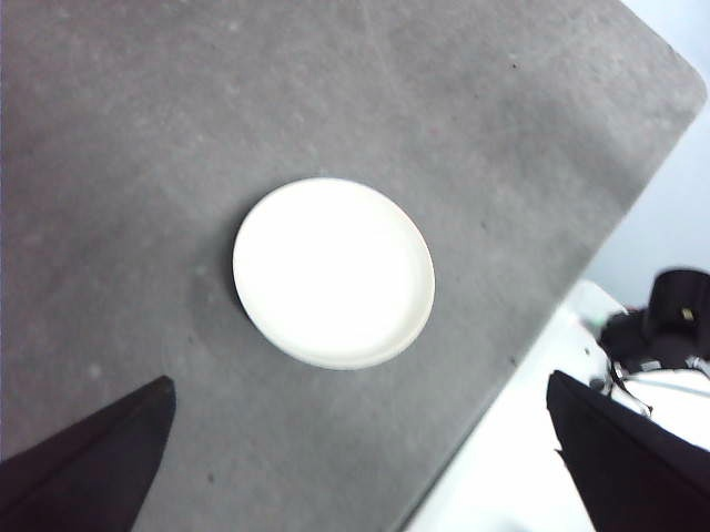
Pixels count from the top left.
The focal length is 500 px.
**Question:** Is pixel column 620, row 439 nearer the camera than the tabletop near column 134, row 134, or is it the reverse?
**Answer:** pixel column 620, row 439

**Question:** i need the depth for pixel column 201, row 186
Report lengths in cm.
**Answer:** 52.0

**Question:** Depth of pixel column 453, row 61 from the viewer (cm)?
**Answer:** 67.5

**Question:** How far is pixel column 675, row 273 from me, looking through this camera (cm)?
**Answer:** 48.1

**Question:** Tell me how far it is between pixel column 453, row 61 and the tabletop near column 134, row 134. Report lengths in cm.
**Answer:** 41.1

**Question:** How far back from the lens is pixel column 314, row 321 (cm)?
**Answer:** 49.3

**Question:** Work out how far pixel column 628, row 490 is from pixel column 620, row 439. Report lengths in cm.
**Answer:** 0.9

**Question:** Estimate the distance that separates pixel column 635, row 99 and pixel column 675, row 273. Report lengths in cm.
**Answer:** 37.9

